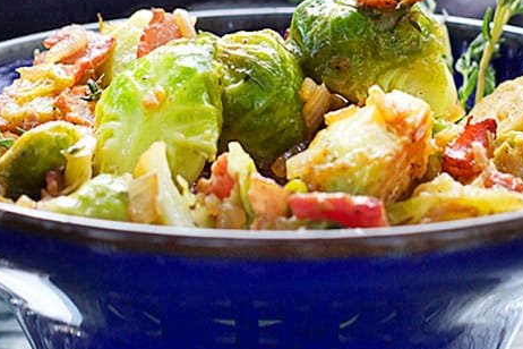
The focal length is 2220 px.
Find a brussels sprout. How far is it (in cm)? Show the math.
Location: (375, 50)
Edge pixels: (291, 20), (452, 77)
Apparent size = √((452 − 291)² + (77 − 20)²) = 171 px
True size ≈ 3.4 cm
Distance from the camera = focal length × true size / apparent size = 2220 × 3.4 / 171 = 44.1 cm
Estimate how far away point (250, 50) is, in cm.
43.0
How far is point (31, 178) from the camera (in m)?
0.419
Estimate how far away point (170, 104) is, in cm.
41.4
